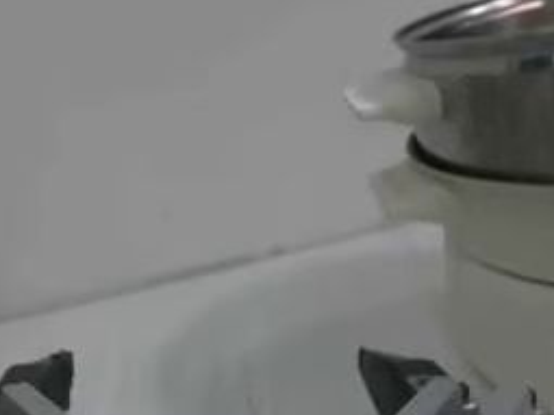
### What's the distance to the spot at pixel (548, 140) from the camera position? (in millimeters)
Close to 347 millimeters.

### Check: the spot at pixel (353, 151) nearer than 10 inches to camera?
no

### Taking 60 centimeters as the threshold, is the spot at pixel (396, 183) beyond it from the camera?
no

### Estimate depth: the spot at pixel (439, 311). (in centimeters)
About 57.1 centimeters.

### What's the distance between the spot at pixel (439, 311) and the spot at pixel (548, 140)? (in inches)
Just about 9.9 inches.

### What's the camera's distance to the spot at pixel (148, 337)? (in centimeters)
Around 62.1 centimeters.

